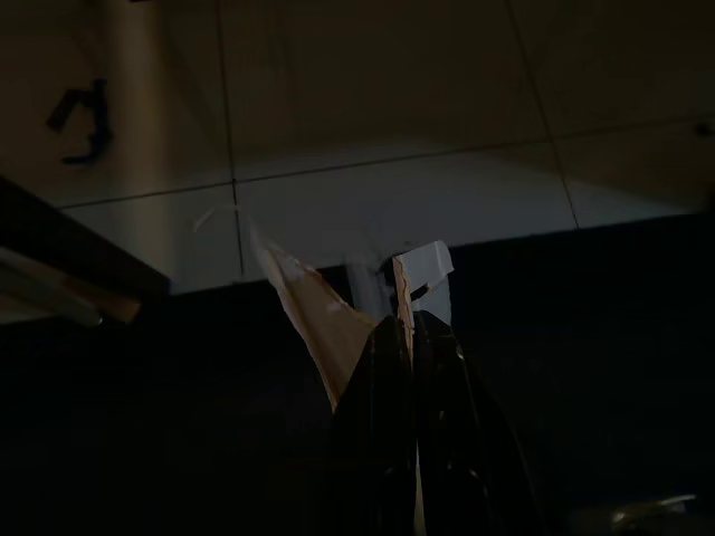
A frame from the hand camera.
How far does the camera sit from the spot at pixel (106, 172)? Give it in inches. Its depth is about 32.3 inches.
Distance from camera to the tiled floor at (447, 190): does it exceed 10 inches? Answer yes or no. Yes.
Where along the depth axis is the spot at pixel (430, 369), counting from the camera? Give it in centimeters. About 8.1 centimeters from the camera.
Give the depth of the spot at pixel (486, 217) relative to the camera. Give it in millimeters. It's roughly 806 millimeters from the lens.
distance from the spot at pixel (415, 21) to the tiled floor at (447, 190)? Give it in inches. Somewhere around 14.6 inches.
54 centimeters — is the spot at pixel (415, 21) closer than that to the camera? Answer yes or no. No.
